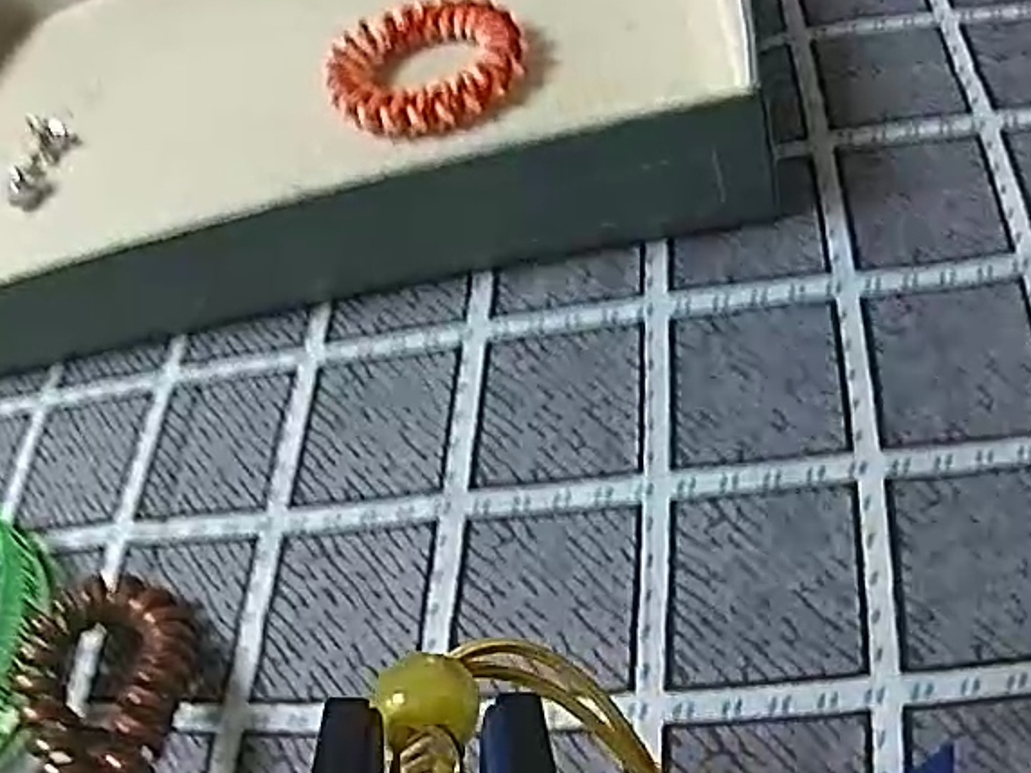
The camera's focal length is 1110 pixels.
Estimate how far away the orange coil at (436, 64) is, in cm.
29.1
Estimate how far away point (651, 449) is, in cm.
20.6
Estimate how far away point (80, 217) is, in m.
0.317
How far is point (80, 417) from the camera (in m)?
0.270
